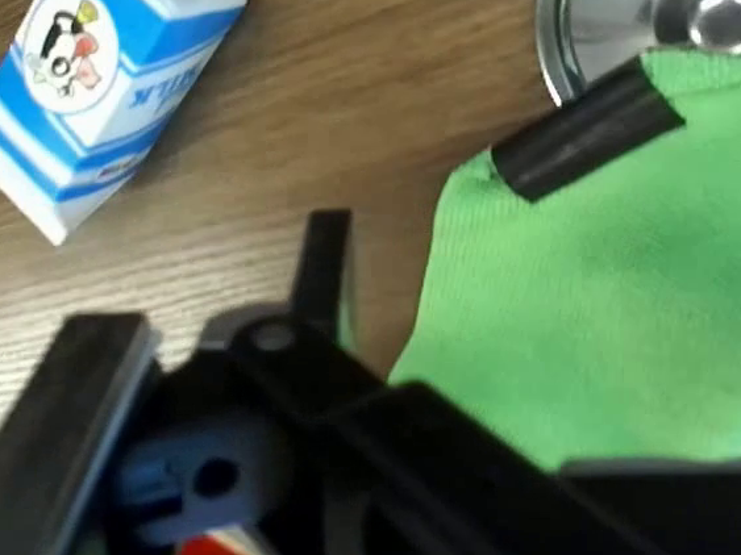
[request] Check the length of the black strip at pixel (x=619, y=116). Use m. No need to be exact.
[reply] ~0.05 metres
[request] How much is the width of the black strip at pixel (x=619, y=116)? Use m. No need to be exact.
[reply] ~0.02 metres
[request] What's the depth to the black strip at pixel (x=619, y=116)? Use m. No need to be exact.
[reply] ~0.25 metres
